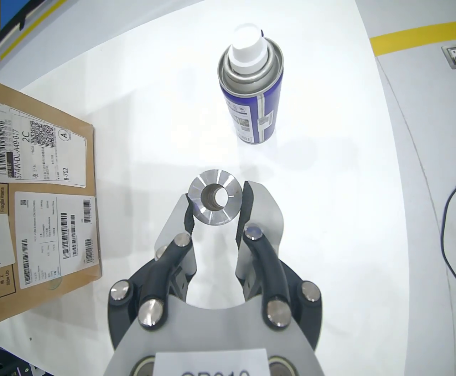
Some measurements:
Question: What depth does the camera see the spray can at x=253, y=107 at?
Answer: 12.2 cm

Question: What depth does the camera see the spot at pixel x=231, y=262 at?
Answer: 20.4 cm

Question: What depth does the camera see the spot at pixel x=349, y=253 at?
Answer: 17.2 cm

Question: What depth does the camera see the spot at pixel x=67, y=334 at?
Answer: 26.4 cm

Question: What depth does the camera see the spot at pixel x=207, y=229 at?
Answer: 21.3 cm

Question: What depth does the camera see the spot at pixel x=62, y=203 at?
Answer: 21.0 cm

